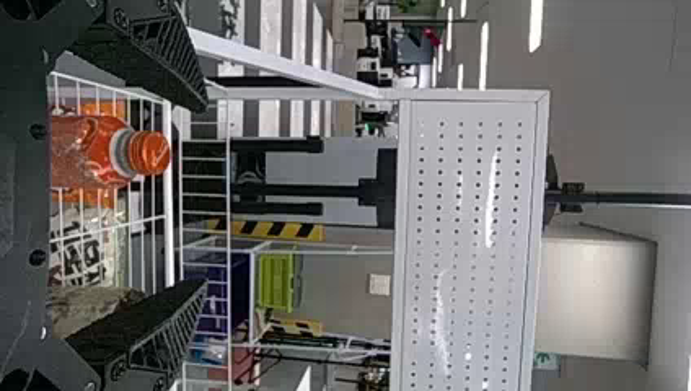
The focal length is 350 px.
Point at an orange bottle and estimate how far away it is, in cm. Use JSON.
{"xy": [98, 152], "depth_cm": 27.9}
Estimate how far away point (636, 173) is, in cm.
215.0
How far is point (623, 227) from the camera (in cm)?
218.5
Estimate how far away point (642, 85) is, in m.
2.182
